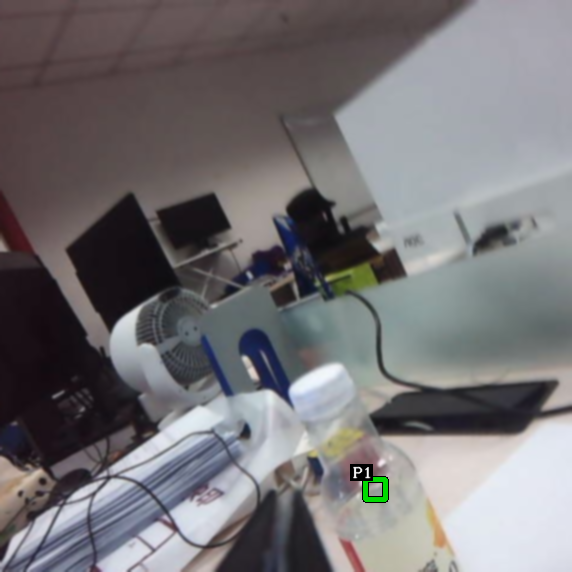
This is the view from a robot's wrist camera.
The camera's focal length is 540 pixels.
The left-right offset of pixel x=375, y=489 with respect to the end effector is 0.03m right.
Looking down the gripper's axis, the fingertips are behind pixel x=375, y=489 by 0.15m.
